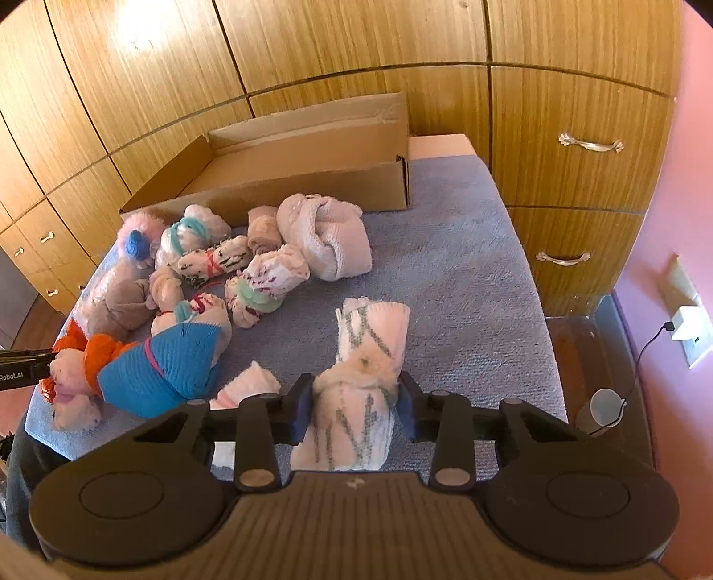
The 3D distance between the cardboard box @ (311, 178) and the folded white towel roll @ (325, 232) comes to 7.3 cm.
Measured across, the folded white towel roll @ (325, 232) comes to 5.3 cm.
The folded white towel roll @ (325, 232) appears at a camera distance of 21.1 cm.
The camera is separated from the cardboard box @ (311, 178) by 25.5 cm.
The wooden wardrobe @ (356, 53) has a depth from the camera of 34.1 cm.
